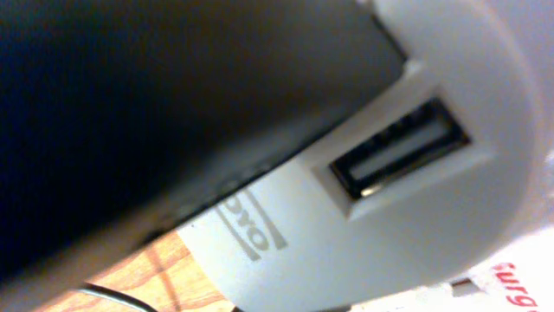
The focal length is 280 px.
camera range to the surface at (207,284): 15 centimeters.
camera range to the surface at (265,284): 6 centimeters.
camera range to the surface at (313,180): 5 centimeters.
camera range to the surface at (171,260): 16 centimeters.
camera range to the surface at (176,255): 16 centimeters.
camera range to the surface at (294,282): 6 centimeters.
